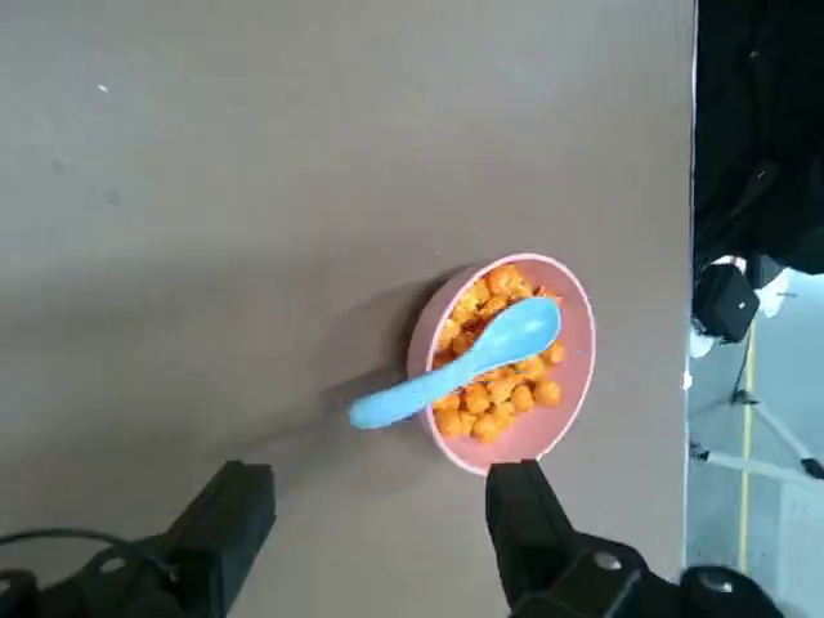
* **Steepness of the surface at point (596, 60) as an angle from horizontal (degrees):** 0°
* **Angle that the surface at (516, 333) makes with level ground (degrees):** 8°
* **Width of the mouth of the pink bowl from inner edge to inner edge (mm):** 128 mm
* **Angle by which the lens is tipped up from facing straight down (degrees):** 35°
